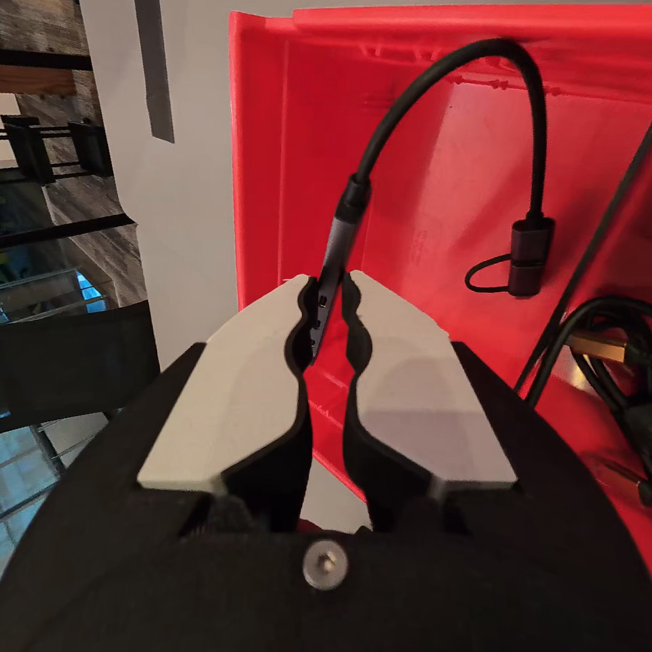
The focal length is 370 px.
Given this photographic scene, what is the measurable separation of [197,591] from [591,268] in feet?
0.655

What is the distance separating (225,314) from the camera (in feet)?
1.529

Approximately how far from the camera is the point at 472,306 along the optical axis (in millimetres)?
225

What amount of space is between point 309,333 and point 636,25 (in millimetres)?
96

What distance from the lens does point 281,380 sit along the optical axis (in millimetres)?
83

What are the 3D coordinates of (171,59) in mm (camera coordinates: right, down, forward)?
(-145, -250, 335)

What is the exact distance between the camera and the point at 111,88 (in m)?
0.432

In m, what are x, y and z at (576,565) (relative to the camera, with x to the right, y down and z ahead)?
(0.035, 0.034, 0.054)

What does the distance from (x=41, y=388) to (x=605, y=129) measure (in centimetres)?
115.8

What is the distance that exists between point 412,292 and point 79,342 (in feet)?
2.870

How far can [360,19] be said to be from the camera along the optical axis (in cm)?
10.4

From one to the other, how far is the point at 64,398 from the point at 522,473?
1200 mm

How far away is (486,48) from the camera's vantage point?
0.281ft

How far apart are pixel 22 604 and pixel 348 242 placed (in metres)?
0.105

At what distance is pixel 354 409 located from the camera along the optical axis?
0.076 meters

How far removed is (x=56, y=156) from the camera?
2.782 metres

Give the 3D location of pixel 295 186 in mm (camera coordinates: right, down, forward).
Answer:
(-16, -75, 194)

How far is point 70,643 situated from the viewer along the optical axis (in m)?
0.045
